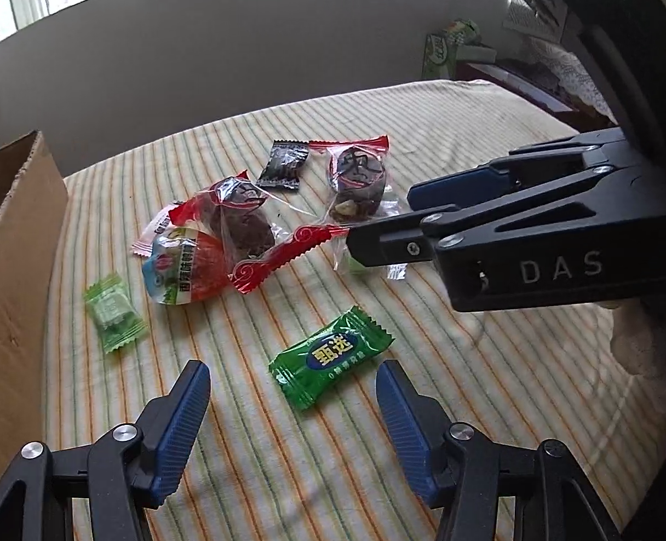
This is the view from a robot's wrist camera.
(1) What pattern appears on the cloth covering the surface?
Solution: The cloth has a pattern of thin stripes, including orange and green ones, on a pale background.
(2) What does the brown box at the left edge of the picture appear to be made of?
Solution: The box appears to be made of cardboard.
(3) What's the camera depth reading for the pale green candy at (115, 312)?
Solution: ~0.136m
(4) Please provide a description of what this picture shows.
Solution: The picture shows several individually wrapped sweets or snacks on a cloth-covered surface, with black gripper parts in the foreground and at the right, and part of a brown box at the left.
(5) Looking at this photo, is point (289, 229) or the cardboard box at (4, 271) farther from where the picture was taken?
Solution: point (289, 229)
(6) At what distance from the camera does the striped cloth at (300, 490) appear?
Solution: ~0.097m
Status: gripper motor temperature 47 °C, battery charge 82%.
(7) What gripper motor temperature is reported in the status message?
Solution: The reported gripper motor temperature is 47 °C.
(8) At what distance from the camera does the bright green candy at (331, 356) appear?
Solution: ~0.125m
